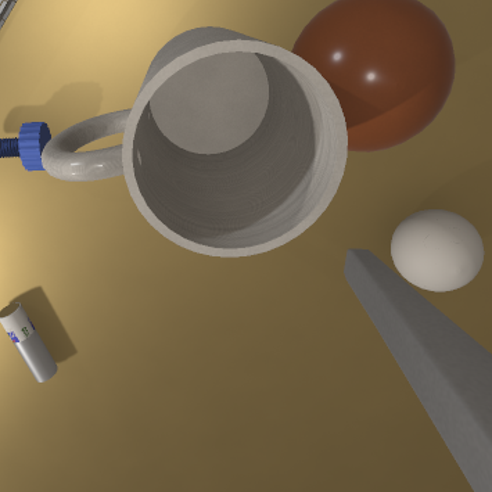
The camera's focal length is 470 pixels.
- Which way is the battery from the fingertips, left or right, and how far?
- Left by 8.4cm.
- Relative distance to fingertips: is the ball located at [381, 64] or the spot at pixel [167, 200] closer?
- The spot at pixel [167, 200].
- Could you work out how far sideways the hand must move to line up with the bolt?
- Left by 7.1cm.
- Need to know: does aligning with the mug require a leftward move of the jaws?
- No.
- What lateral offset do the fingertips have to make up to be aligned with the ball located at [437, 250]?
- Right by 12.8cm.
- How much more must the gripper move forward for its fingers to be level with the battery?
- Roughly 12.6cm.
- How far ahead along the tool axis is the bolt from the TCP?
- Roughly 12.0cm.
